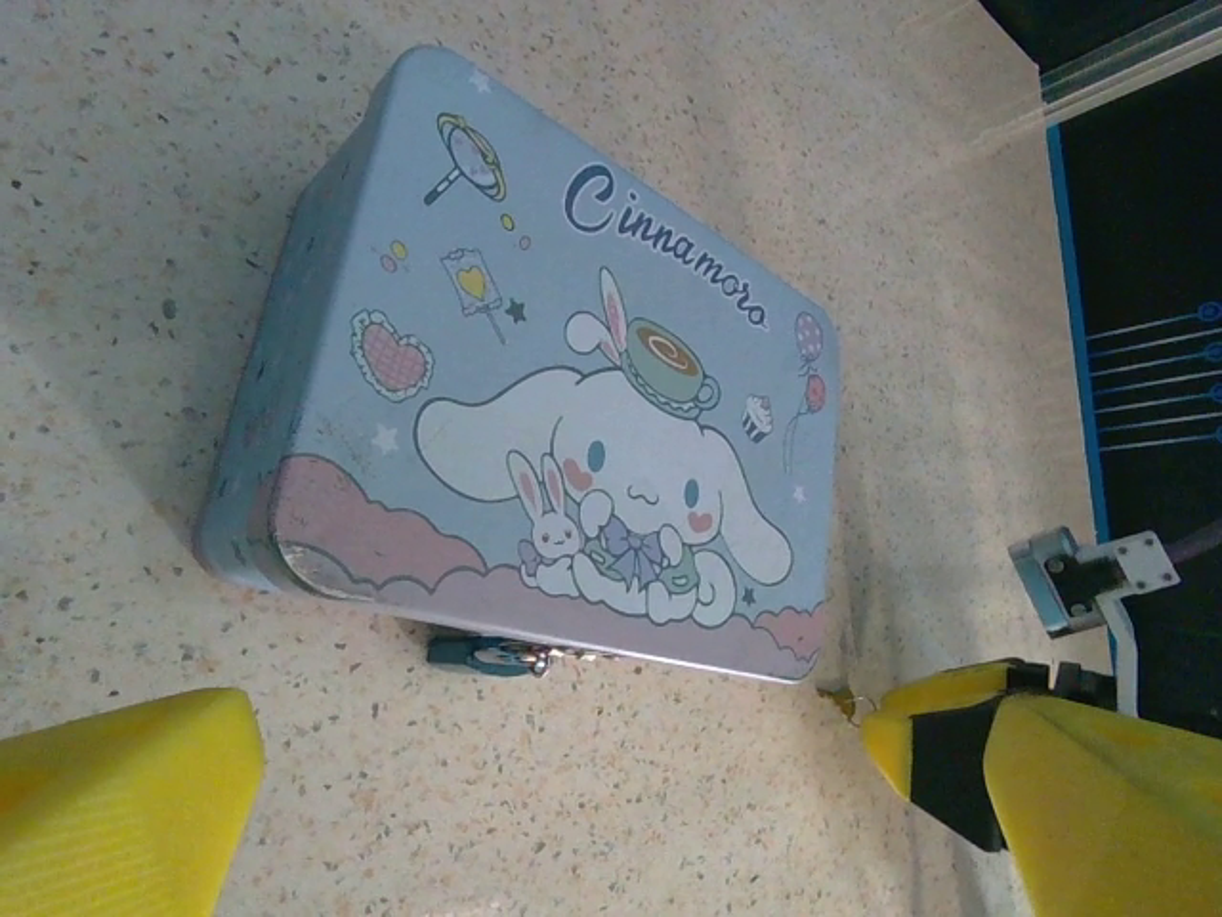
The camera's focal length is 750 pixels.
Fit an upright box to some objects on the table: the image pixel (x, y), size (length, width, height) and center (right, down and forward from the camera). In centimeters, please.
- light blue tin box: [497, 383]; [16.9, 12.6, 7.6]; [-1.7, -0.8, 22.6] cm

